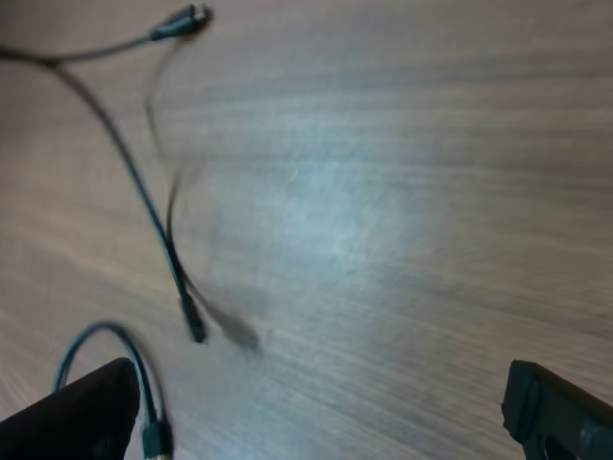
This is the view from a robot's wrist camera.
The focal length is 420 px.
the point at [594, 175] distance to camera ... 15.6cm
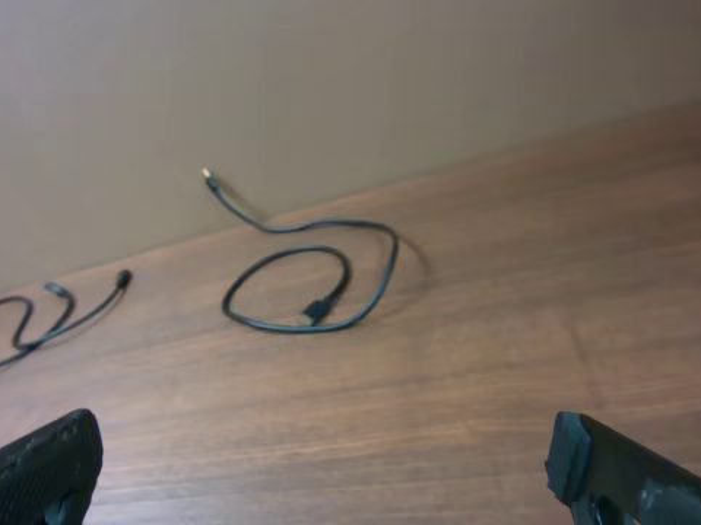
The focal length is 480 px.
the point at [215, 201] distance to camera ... 63.2cm
